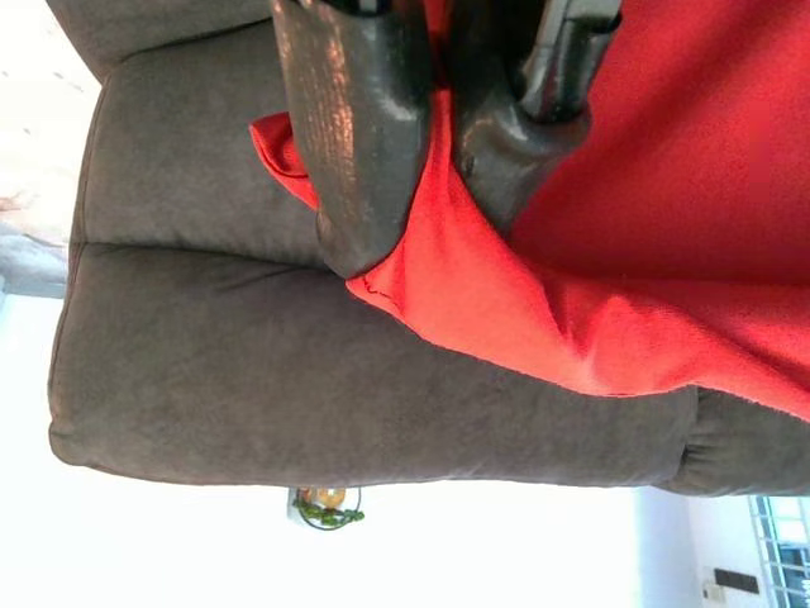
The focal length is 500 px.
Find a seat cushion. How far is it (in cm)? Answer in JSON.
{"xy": [209, 367], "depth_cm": 44.3}
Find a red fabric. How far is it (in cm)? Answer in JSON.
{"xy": [616, 313], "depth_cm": 7.3}
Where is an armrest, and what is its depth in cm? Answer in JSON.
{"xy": [105, 31], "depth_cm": 46.0}
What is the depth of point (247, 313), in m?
0.458
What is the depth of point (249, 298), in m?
0.463
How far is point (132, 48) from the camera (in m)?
0.476
